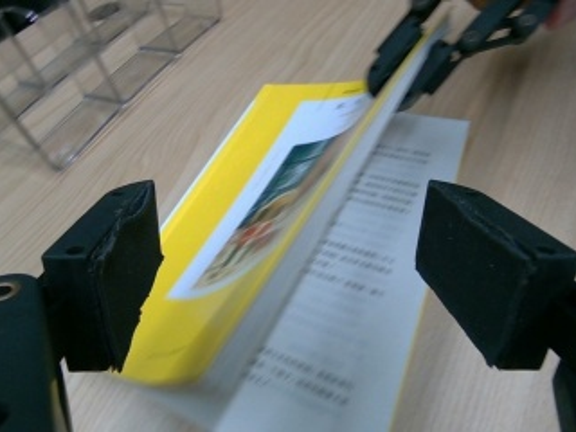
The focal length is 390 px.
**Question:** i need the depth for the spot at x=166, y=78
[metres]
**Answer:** 0.345 m

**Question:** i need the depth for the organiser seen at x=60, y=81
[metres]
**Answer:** 0.363 m

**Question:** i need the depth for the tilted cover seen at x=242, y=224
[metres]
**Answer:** 0.236 m

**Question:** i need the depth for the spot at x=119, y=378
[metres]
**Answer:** 0.186 m

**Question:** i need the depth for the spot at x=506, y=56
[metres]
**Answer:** 0.303 m

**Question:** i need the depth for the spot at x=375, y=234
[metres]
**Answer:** 0.221 m

